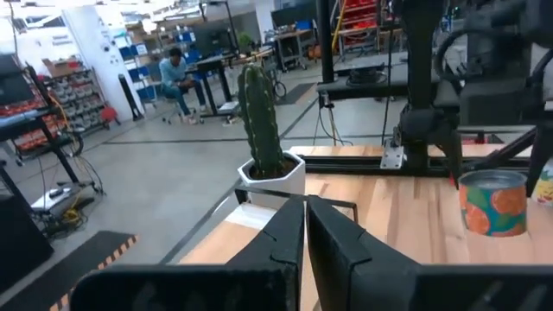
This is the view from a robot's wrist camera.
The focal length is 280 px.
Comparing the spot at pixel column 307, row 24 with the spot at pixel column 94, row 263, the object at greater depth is the spot at pixel column 307, row 24.
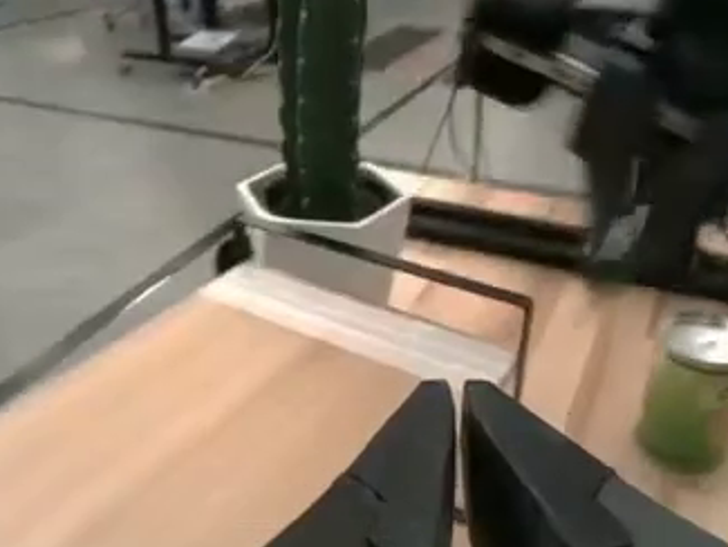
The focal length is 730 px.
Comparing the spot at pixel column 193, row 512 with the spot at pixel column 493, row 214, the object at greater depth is the spot at pixel column 493, row 214.
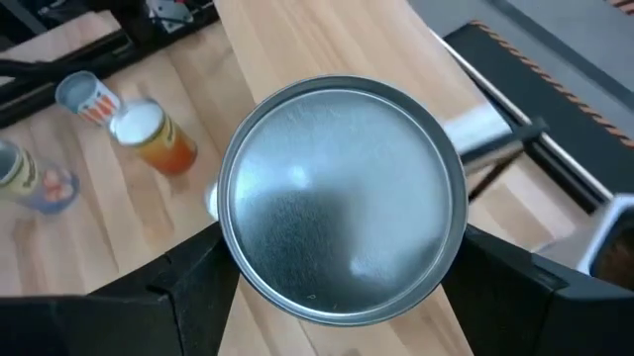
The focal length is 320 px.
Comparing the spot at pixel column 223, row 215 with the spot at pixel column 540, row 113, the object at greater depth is the spot at pixel column 540, row 113.
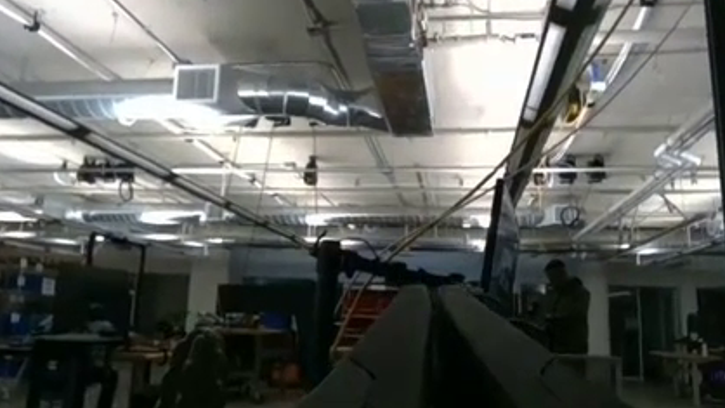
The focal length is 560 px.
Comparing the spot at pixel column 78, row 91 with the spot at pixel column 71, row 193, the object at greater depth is the spot at pixel column 71, row 193.
